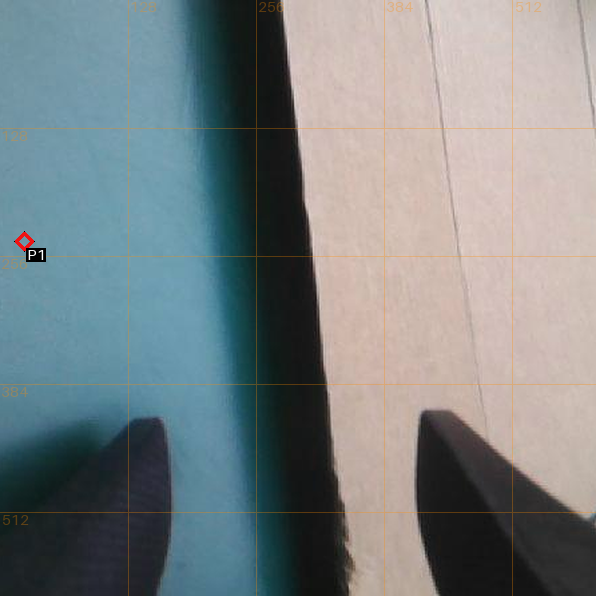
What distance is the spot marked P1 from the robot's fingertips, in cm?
6.2

